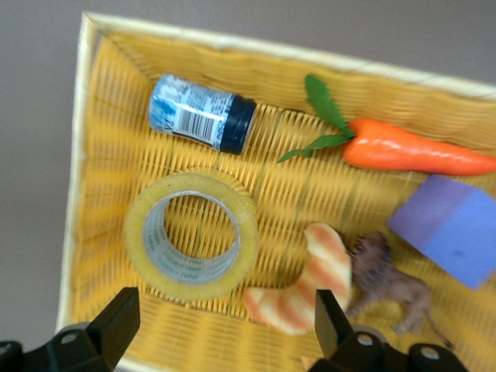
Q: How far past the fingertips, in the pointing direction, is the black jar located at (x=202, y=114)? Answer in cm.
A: Still 8 cm.
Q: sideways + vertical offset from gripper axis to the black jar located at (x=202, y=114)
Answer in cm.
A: 2 cm left and 11 cm up.
